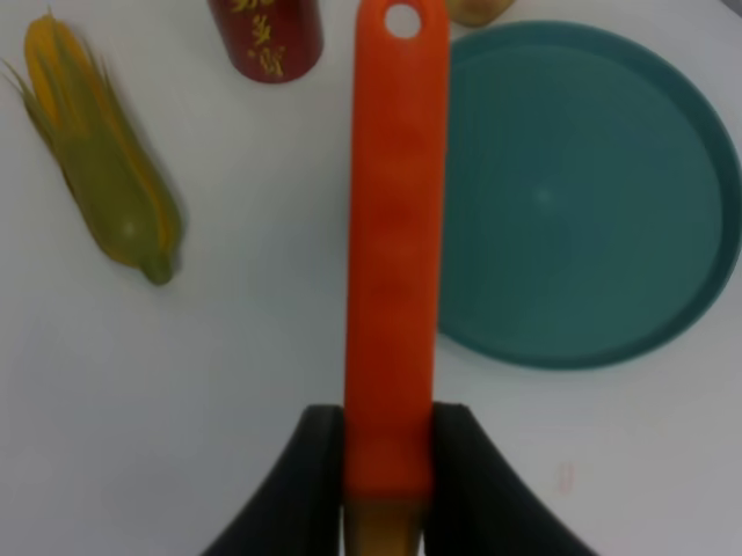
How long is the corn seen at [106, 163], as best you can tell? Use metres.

0.178m

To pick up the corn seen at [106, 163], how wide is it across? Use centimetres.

4.6cm

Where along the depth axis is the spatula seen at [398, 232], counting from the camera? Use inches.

4.1in

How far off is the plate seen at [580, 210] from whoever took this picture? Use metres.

0.416m

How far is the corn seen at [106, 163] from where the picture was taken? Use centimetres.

38.9cm

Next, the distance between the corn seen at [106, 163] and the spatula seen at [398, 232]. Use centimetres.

32.7cm

